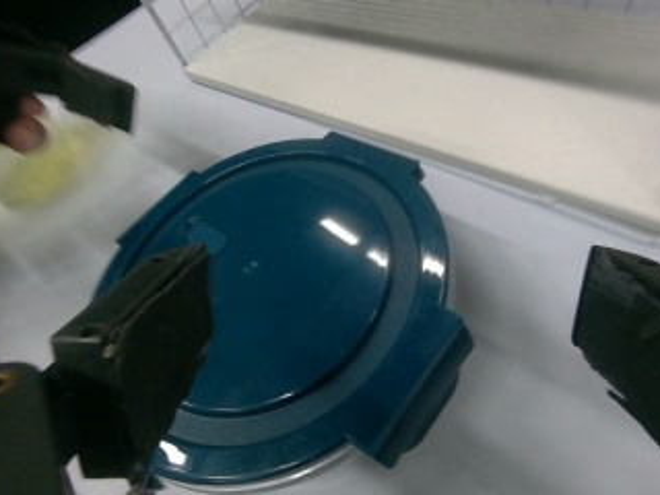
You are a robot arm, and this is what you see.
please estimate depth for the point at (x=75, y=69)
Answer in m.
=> 0.22 metres
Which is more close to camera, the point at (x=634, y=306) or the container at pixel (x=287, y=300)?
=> the point at (x=634, y=306)
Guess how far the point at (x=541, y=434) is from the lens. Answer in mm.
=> 171 millimetres
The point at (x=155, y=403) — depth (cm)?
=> 7 centimetres
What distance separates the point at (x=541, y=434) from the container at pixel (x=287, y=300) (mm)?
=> 112 millimetres
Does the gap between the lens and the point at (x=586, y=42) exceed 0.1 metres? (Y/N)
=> Y
